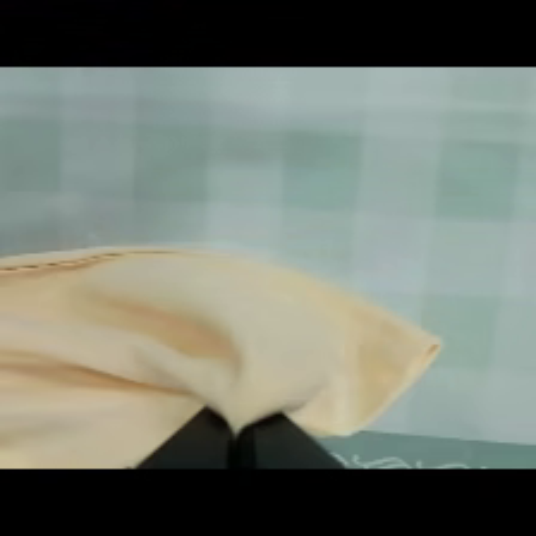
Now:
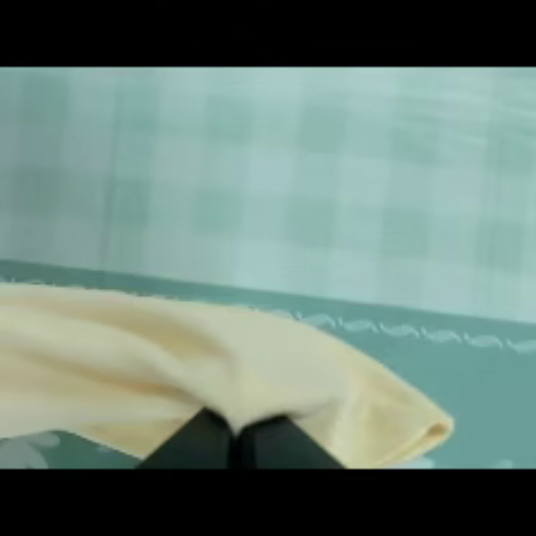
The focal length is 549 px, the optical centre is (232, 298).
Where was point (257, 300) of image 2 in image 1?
hidden
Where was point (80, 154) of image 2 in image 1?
out of view
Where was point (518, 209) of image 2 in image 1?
out of view
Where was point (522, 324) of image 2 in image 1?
out of view
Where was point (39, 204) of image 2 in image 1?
out of view
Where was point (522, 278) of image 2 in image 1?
out of view
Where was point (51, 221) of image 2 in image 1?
out of view
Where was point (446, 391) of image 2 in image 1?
out of view
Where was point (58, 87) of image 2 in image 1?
out of view
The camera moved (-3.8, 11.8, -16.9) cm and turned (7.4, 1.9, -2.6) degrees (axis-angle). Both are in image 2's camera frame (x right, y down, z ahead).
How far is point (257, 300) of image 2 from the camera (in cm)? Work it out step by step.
In image 1: hidden, so can't triangulate
Depth ≈ 46.8 cm
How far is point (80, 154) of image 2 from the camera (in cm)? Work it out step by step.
In image 1: out of view, so can't triangulate
Depth ≈ 47.6 cm
